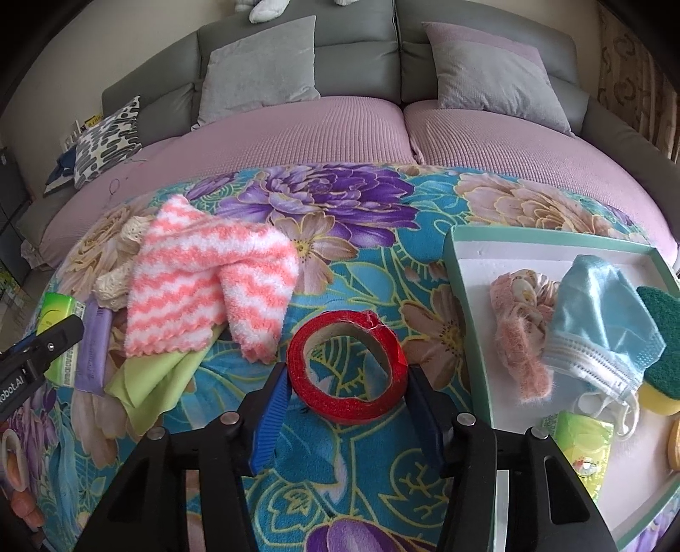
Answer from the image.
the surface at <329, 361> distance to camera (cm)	14.3
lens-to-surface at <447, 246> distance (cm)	15.9
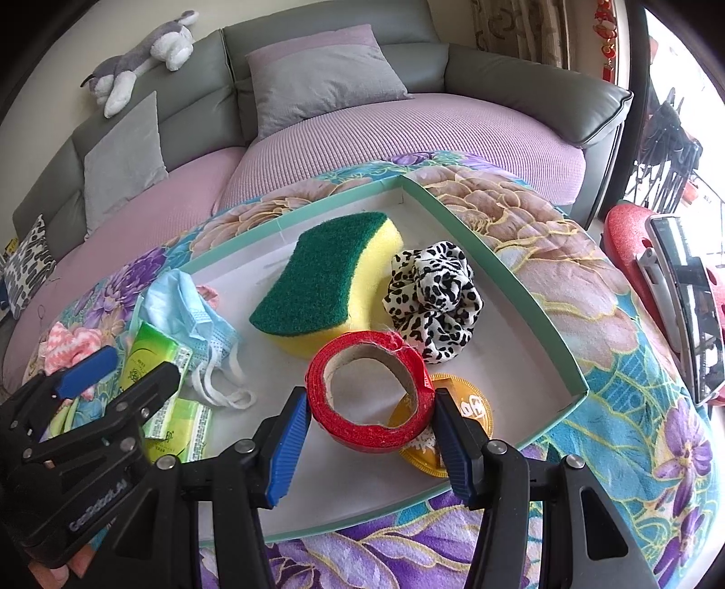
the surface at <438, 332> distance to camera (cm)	14.1
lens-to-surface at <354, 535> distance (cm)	11.4
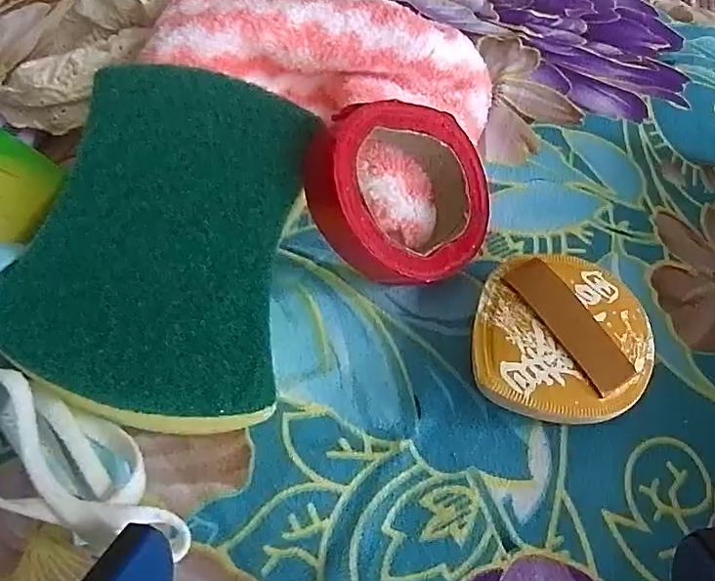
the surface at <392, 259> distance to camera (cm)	16.0
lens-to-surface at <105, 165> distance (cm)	14.5
